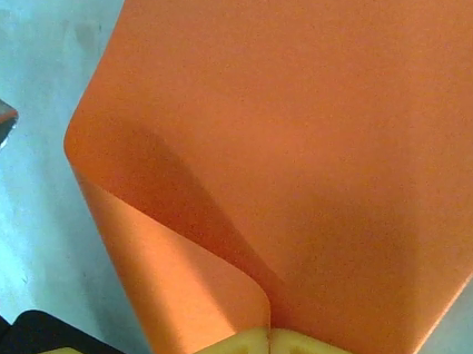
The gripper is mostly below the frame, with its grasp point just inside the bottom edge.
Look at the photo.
which way to nudge the arm for the orange sheet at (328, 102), left or right

Right.

Teleop check: in the wrist view, should I jog up or down to line up with the orange sheet, and how far? I need it in inches.

Offset is 2.0 inches up.

How much does the wrist need to advance for the fingertips to be even with the orange sheet? I need it in inches.

About 0.3 inches.

